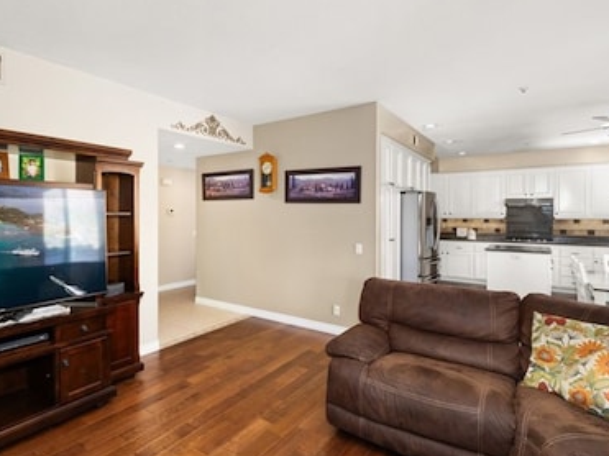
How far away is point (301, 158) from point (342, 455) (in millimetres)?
3285

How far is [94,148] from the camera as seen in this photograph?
8.49 ft

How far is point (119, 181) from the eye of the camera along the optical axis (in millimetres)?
3061

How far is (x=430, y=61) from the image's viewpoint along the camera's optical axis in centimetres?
312

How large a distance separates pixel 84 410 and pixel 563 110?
5.82 metres

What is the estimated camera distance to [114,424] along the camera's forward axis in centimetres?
231

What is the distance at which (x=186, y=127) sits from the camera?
12.8ft

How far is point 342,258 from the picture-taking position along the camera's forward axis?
4375mm

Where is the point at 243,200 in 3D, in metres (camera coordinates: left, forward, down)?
(0.92, 5.07, -0.39)

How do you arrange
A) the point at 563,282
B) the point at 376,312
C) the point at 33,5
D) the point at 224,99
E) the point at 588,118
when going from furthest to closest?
the point at 563,282 > the point at 588,118 > the point at 224,99 > the point at 376,312 > the point at 33,5

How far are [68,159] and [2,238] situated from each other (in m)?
0.92

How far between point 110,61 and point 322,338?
3.50m

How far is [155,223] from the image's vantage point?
354cm

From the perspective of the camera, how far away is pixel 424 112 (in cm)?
465

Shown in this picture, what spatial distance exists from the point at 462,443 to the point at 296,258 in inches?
114

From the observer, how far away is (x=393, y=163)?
15.3 feet

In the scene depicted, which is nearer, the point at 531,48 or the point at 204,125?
the point at 531,48

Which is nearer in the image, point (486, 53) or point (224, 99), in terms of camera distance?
point (486, 53)

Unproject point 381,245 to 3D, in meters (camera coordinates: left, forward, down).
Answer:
(-0.82, 4.33, 0.19)

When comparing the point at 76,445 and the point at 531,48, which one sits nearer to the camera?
the point at 76,445

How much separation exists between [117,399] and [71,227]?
1.37 m

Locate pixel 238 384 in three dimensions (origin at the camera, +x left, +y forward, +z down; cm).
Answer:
(58, 298, 130)

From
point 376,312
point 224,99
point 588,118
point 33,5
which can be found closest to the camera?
point 33,5
